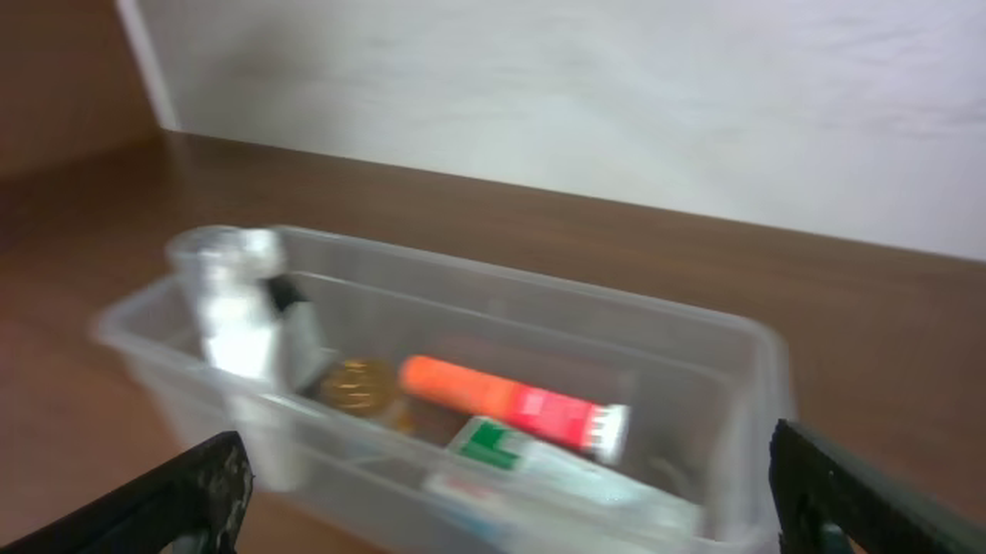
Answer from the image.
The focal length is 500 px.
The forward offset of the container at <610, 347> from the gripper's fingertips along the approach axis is 17.7cm.
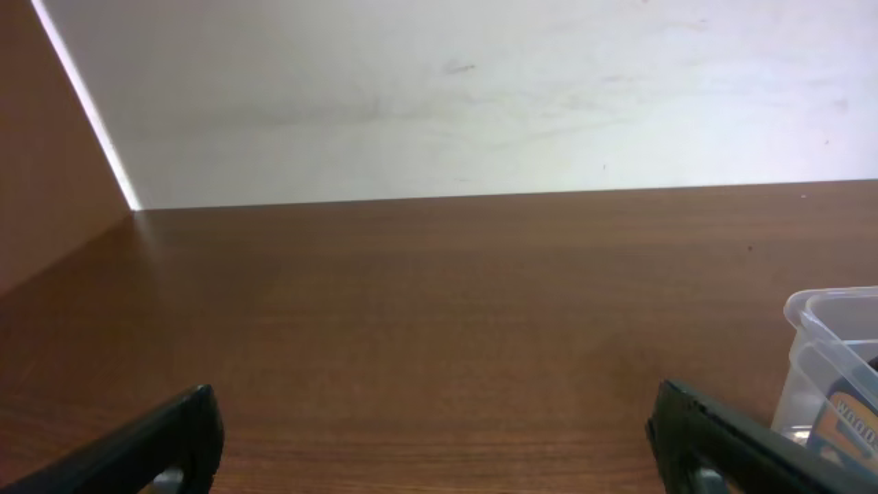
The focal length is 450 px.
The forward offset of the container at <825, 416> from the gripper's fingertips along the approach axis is 8.4cm.
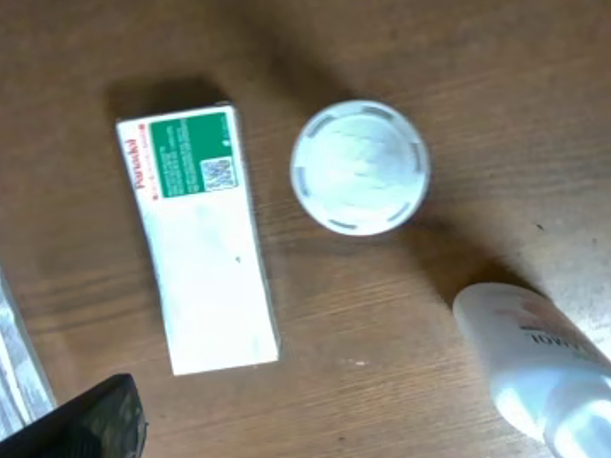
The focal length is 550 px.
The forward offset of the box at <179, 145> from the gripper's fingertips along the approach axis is 15.8cm.
